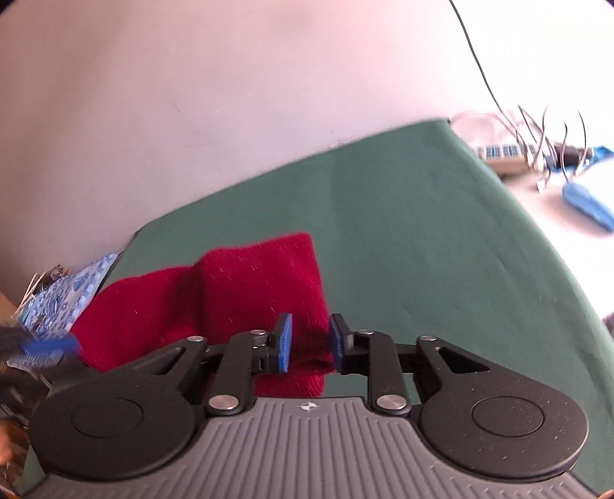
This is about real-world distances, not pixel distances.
The point at <495, 333> is how far from the point at <195, 109>? The point at <195, 109> and the point at <495, 333> are 58.7 centimeters apart.
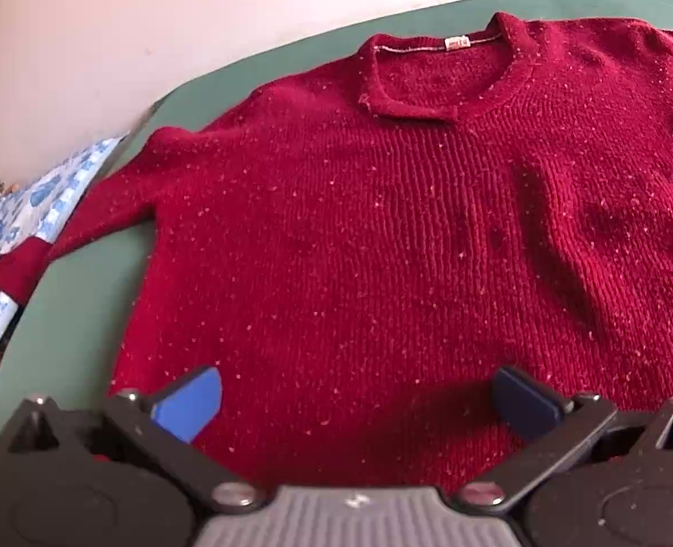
The point at <400, 136> is how far from the point at <619, 322>? The point at <619, 322> and the point at <400, 136> are 18.7 centimeters apart.
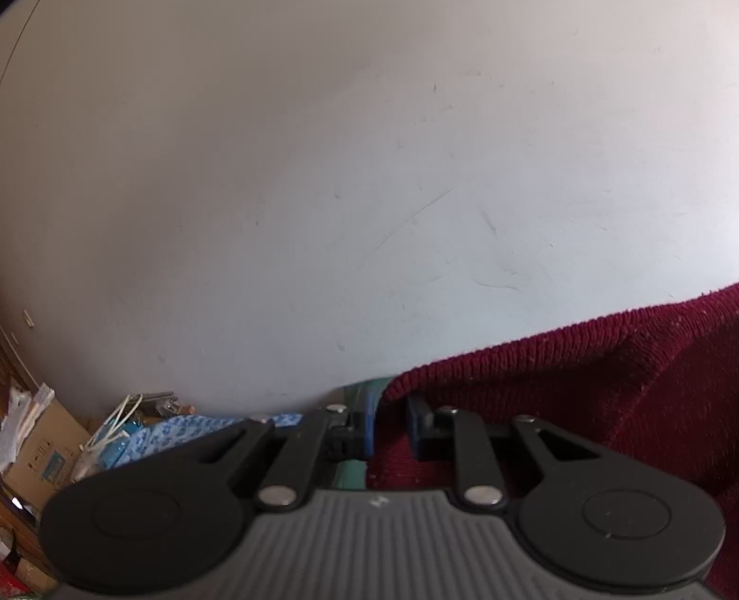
The point at <251, 251> is how far from the point at <432, 160>? The point at <432, 160> and the point at <251, 251> are 34.7 centimeters apart.
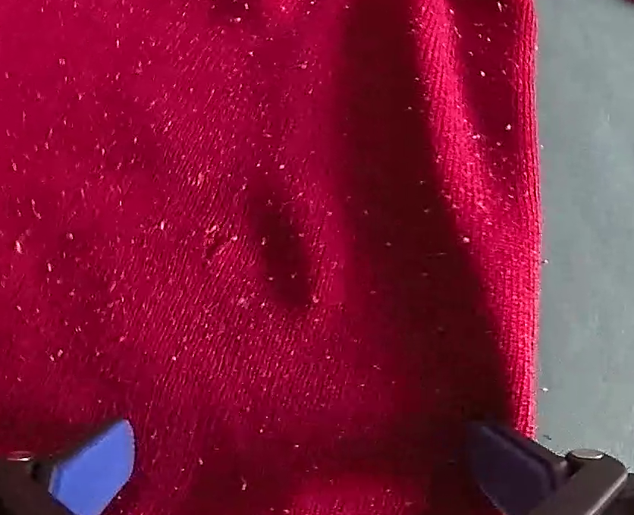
The point at <32, 491> is how far from the point at <158, 48>? The point at <158, 48> and the point at <32, 491> are 18.9 centimeters apart.
